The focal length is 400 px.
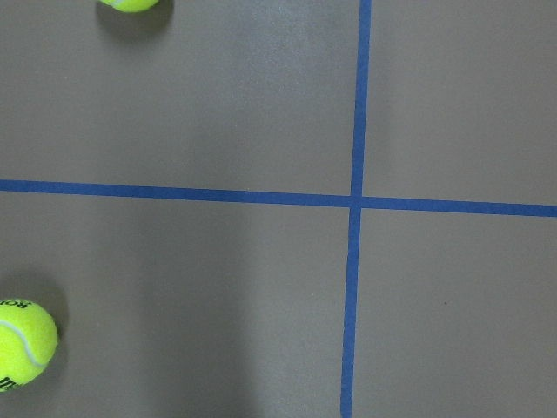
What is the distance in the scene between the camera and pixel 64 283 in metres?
0.35

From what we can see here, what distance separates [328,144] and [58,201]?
239 millimetres

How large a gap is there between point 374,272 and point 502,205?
126mm

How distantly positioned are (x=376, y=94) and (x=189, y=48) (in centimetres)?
16.8

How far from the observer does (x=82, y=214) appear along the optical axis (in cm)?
34.7

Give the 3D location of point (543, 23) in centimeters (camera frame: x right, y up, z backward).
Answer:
(23.2, 16.2, -34.9)

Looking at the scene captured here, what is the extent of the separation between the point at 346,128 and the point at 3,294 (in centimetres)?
33.1

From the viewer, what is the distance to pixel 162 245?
0.35 meters

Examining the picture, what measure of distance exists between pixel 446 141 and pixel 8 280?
1.309ft

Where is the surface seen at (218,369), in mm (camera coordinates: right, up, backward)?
(-52, -141, -348)

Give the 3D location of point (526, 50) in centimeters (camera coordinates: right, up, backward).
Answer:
(21.7, 13.7, -34.9)

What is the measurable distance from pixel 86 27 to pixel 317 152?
22.9 centimetres

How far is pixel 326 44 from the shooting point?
0.35 meters

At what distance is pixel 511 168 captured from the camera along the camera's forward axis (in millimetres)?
349

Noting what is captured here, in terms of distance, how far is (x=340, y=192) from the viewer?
349 millimetres

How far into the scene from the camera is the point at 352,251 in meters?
0.35

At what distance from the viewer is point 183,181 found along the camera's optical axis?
34.8 centimetres

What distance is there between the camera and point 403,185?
34.9 cm
